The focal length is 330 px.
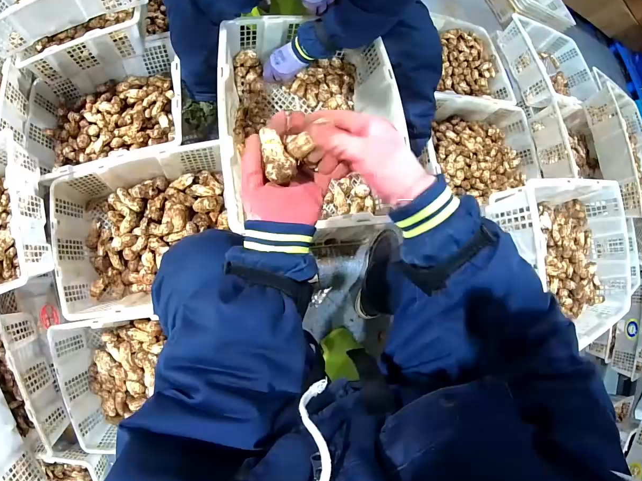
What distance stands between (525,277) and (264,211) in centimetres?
27.7

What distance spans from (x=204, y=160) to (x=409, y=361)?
65.3 cm

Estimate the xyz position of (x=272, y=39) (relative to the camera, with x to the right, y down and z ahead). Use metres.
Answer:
(-0.097, -0.461, 0.636)

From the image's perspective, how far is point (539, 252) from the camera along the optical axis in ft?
1.571

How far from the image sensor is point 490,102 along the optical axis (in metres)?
0.874

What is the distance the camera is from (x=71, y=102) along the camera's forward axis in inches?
27.94

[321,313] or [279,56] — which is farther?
[321,313]

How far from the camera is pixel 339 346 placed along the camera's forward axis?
80.8 cm

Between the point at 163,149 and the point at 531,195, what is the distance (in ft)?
2.478

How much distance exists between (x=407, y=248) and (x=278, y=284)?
136mm

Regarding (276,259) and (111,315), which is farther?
(111,315)

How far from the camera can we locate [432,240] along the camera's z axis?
0.970ft

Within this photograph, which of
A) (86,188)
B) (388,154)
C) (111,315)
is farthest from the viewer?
(86,188)

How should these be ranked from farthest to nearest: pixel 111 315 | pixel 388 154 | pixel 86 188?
1. pixel 86 188
2. pixel 111 315
3. pixel 388 154

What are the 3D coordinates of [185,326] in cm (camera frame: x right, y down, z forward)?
(-13.0, 8.2, 28.8)

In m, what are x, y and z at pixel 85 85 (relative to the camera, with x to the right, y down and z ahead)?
(-0.678, -0.486, 0.705)

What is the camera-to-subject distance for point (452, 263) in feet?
1.001

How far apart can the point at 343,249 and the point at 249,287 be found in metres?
0.624

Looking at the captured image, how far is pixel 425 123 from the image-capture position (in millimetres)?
752

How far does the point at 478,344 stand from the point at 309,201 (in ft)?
0.782

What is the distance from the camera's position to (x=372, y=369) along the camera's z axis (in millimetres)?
409

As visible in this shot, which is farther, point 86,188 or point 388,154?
point 86,188

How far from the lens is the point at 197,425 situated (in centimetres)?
23.9
